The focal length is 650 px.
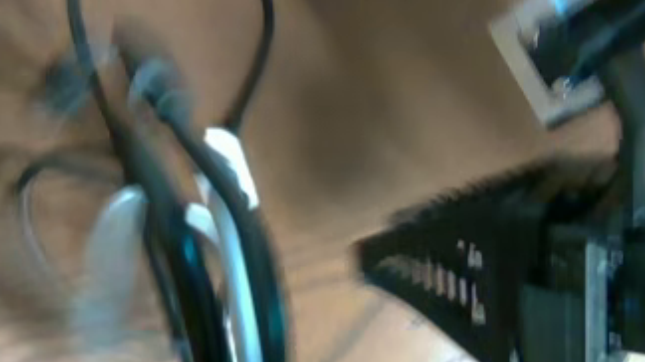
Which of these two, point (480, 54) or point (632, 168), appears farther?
point (480, 54)

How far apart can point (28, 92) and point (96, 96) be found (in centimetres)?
2.7

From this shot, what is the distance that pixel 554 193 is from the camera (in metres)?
0.216

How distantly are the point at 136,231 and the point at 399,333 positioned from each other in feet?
0.545

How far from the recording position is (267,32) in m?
0.316

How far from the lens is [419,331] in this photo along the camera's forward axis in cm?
36.7

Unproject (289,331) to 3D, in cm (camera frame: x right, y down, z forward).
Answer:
(-1.6, 7.2, 30.4)

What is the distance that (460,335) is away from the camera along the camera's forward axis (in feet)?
0.768

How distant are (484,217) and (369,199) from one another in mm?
134

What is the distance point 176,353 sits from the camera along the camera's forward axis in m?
0.262

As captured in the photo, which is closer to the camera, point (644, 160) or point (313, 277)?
point (644, 160)

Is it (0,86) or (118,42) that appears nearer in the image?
(0,86)

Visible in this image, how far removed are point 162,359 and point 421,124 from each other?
0.207m

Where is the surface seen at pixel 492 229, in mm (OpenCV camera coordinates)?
(54, 16, 217)

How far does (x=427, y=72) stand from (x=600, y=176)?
0.184 m

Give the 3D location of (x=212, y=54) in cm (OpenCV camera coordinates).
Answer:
(-5.0, -5.6, 29.2)

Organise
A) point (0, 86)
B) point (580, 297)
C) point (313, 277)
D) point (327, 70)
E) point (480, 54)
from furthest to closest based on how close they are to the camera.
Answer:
point (480, 54) → point (327, 70) → point (313, 277) → point (0, 86) → point (580, 297)

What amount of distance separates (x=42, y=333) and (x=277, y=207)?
0.406ft

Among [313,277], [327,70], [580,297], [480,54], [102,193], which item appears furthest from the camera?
[480,54]

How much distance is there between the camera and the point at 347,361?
1.075 ft

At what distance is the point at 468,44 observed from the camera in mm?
427

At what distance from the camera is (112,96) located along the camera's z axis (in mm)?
256

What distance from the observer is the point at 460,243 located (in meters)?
0.232
